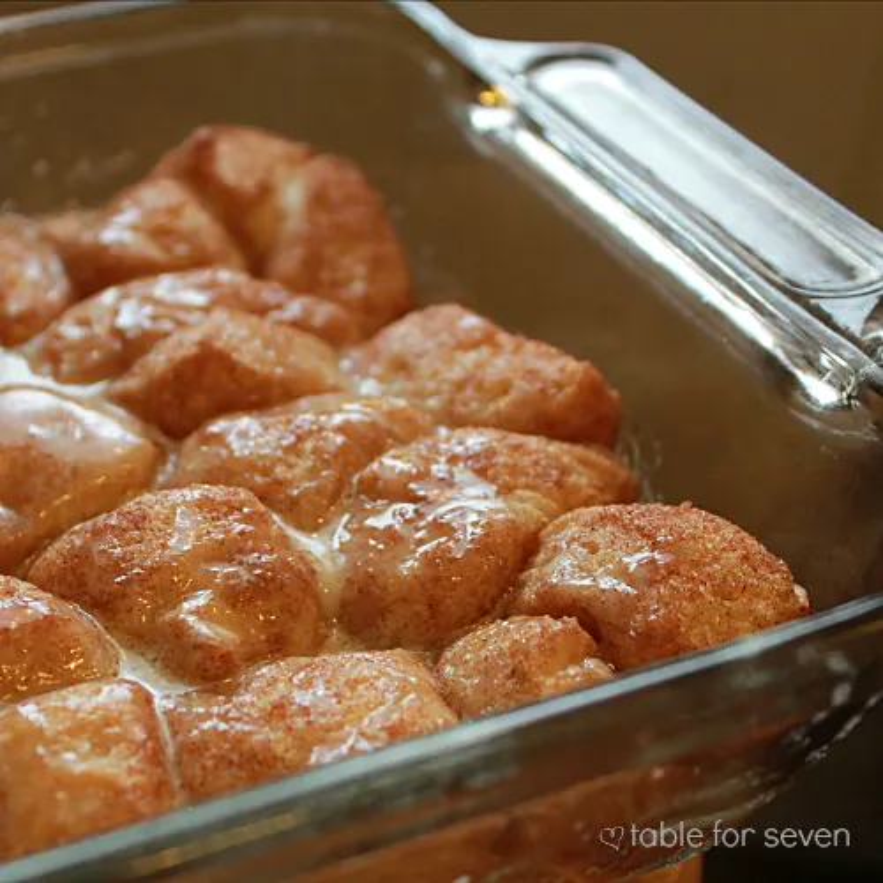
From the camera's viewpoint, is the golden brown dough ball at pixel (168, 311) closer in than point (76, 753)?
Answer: No
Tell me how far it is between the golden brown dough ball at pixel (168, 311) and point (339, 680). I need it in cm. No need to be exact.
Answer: ~10 cm
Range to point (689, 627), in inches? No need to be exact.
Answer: ~11 in
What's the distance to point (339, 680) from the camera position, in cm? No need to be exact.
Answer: ~27 cm
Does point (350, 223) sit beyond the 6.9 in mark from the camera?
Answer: Yes
